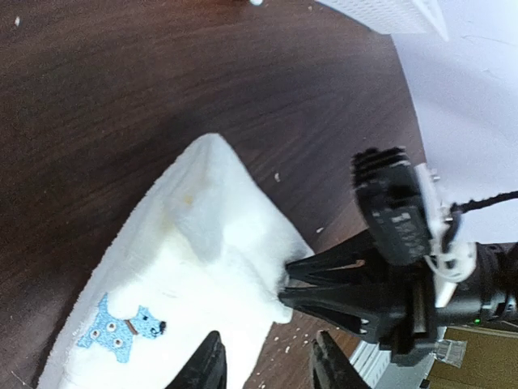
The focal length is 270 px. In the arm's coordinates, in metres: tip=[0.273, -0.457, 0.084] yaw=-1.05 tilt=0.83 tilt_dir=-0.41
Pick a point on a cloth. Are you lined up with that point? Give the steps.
Cloth: pixel (191, 267)
Where the gripper would land if lowered vertically: (189, 299)
Gap right in the picture ≈ 0.001 m
Gap up in the picture ≈ 0.019 m
Picture right, in the arm's axes = (cos(yaw), sin(yaw)) = (cos(-1.05), sin(-1.05)) = (0.498, -0.867)
Picture up, in the arm's axes = (-sin(yaw), cos(yaw)) = (0.867, 0.498)
Move = gap right * picture right + gap up * picture up = 0.001 * (0.498, -0.867) + 0.019 * (0.867, 0.498) = (0.017, 0.009) m
New position = tip + move = (0.273, -0.457) + (0.017, 0.009) = (0.290, -0.448) m
Distance to move = sqrt(0.017^2 + 0.009^2) = 0.019 m
Lined up (within 0.02 m)? 0.019 < 0.02, so yes
